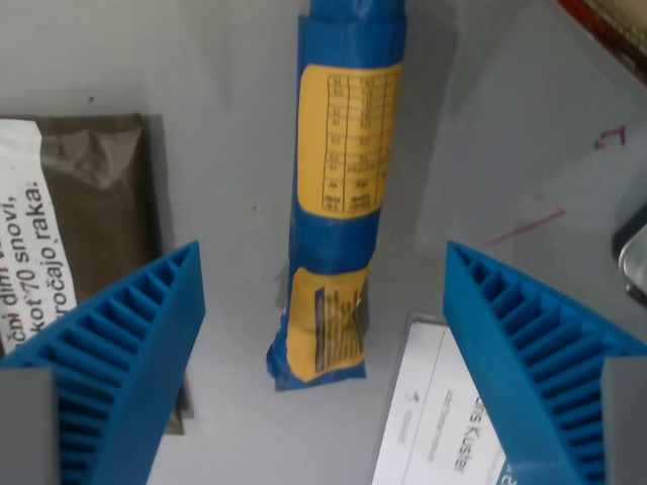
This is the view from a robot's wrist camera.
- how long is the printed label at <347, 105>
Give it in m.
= 0.049
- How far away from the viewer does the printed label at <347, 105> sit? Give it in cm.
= 18.8
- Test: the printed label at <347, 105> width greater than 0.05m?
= Nope.
